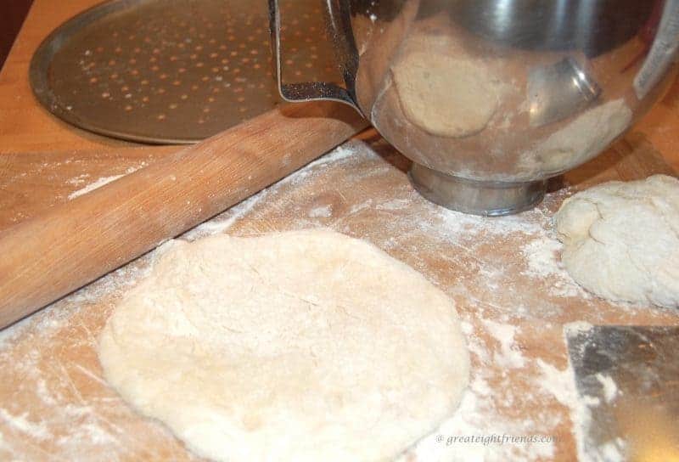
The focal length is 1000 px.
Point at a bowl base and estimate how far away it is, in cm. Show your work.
Pixel: (476, 193)
Edges: (413, 184), (541, 200)
Apparent span = √((541 − 413)² + (200 − 184)²) = 129 px
Actual span ≈ 9.8 cm
Distance from the camera = focal length × actual span ÷ apparent span = 1000 × 9.8 ÷ 129 = 76.0 cm
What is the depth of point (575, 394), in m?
0.626
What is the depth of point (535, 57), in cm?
63.0
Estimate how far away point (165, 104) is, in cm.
91.4
